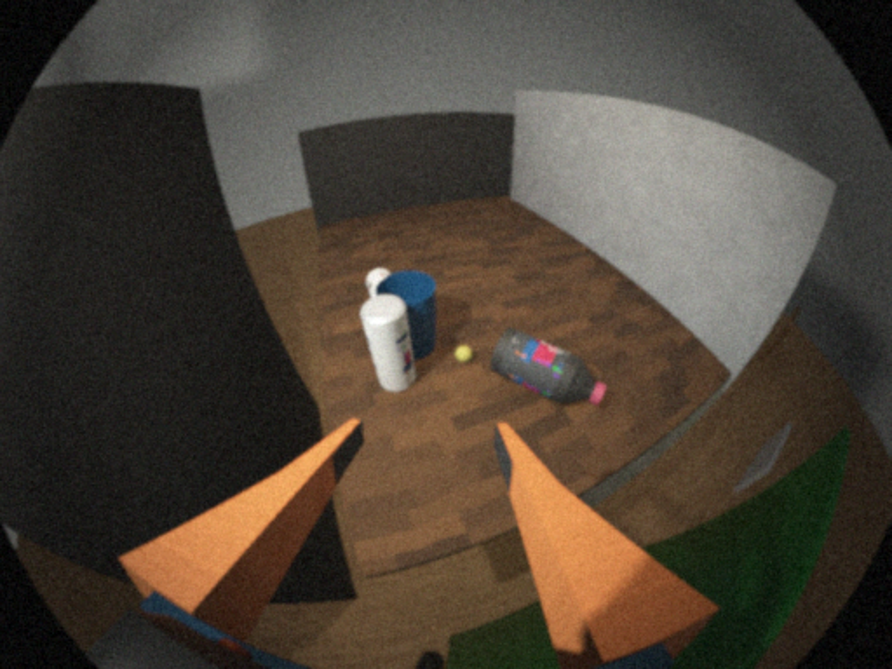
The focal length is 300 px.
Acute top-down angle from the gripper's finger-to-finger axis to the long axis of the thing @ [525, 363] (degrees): 35 degrees
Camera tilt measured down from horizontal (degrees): 43 degrees
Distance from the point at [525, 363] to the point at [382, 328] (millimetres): 184 millimetres
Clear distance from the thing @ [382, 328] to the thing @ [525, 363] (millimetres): 105 millimetres
